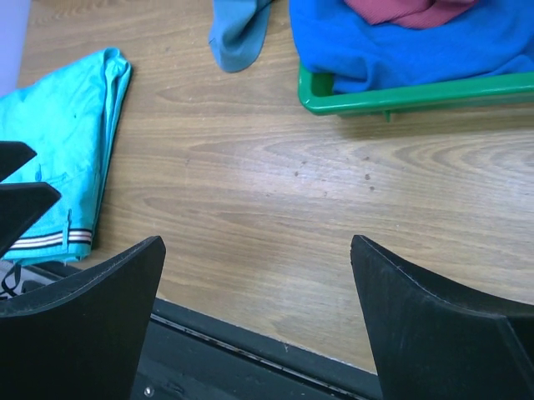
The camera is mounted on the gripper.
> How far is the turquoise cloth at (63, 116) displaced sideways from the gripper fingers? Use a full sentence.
The left/right gap between the gripper fingers and the turquoise cloth at (63, 116) measures 28.3 cm to the left.
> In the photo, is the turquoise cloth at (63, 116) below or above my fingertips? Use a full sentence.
In the photo, the turquoise cloth at (63, 116) is above the fingertips.
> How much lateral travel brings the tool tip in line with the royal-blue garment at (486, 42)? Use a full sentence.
With respect to the gripper tips, the lateral displacement of the royal-blue garment at (486, 42) is 15.4 cm to the right.
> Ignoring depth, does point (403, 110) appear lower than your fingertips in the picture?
No.
